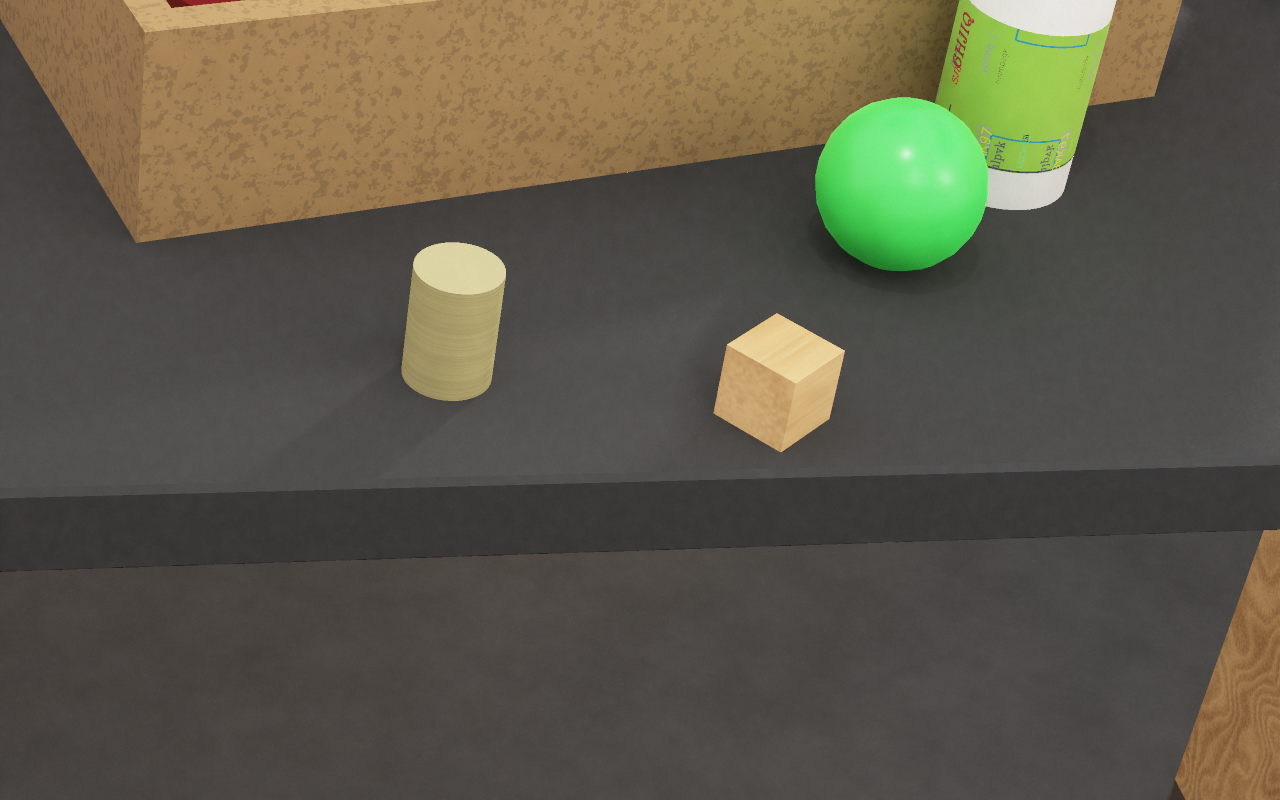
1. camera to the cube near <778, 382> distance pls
It's 80.1 cm away.
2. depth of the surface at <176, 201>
Depth: 85.0 cm.
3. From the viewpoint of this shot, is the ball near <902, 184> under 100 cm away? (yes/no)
Yes.
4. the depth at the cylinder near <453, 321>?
I'd say 79.2 cm.
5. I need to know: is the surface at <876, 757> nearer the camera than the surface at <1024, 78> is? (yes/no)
No.
